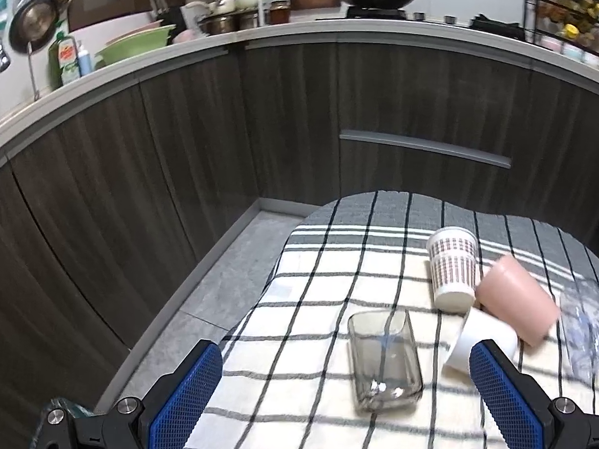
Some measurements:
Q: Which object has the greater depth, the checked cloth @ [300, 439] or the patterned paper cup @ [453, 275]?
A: The patterned paper cup
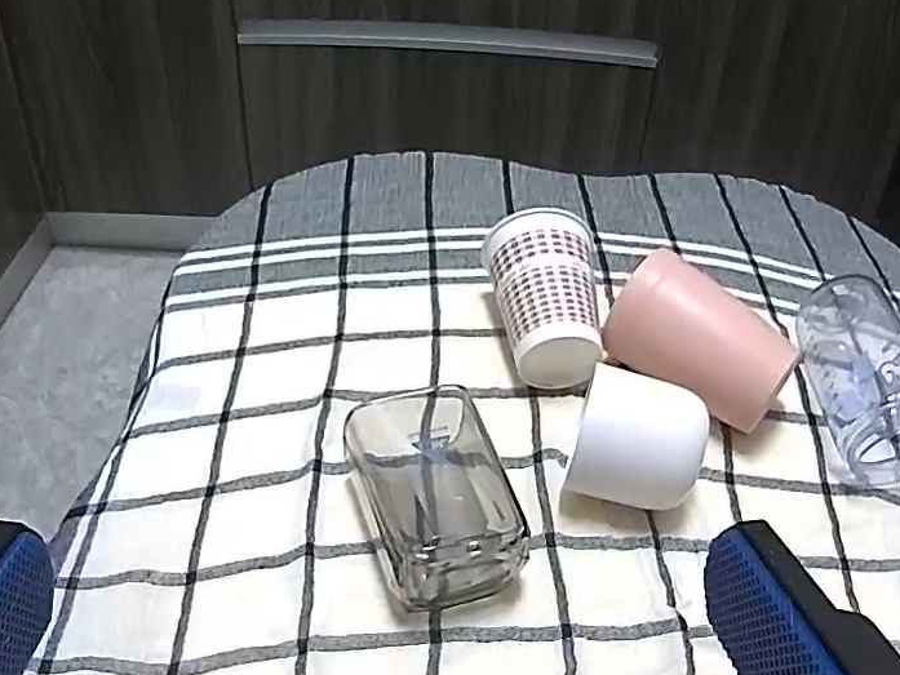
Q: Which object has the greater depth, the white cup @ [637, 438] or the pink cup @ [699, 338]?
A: The pink cup
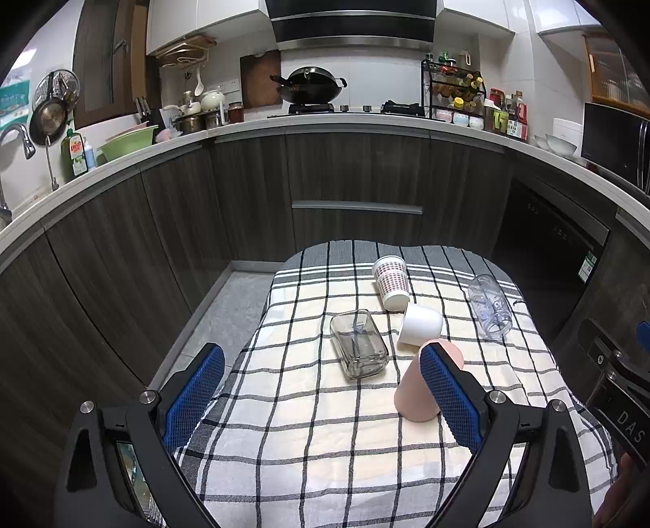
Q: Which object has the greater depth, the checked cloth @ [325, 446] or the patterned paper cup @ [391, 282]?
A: The patterned paper cup
